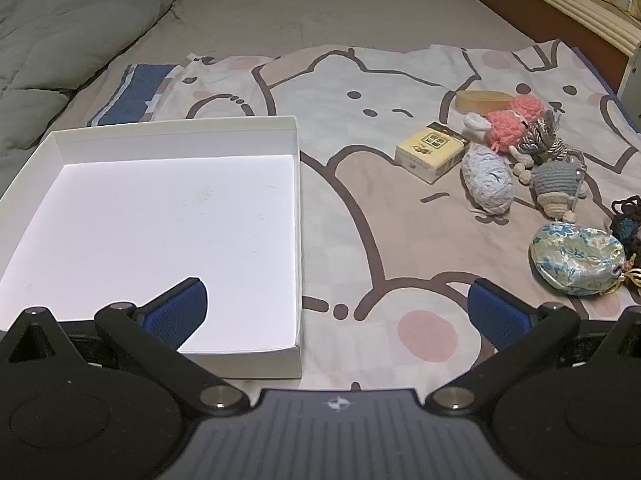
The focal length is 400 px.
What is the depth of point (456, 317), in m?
0.29
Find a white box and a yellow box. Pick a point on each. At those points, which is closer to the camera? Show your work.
White box: pixel (110, 213), depth ≈ 36.4 cm
Yellow box: pixel (433, 150), depth ≈ 41.3 cm
Comparison: 36.4 < 41.3
Closer: white box
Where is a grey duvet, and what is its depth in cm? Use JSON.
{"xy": [36, 17], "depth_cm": 58.6}
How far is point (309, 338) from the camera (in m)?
0.28
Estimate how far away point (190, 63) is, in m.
0.59
